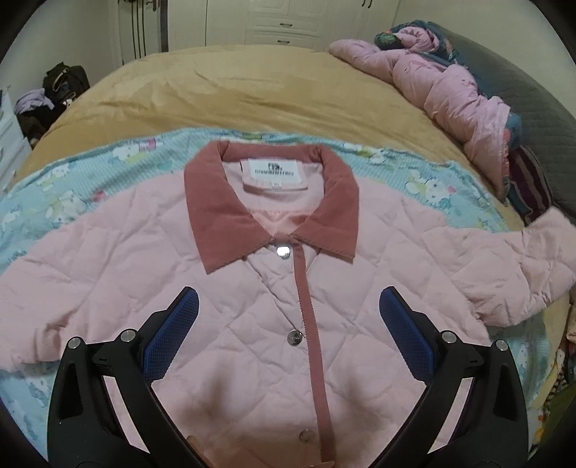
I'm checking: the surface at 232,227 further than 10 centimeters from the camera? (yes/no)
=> yes
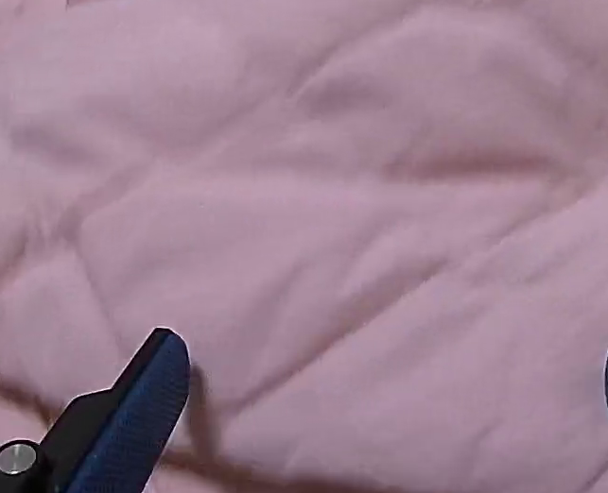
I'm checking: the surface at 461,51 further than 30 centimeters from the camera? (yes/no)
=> no
